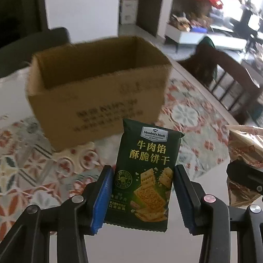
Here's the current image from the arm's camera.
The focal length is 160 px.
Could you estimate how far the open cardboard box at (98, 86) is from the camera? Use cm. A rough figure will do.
21 cm
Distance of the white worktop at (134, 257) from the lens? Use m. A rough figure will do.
0.19 m
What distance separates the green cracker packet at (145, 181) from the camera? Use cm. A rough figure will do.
11 cm
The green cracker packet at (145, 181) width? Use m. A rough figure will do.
0.04 m
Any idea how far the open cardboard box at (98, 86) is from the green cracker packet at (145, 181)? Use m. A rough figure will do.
0.15 m
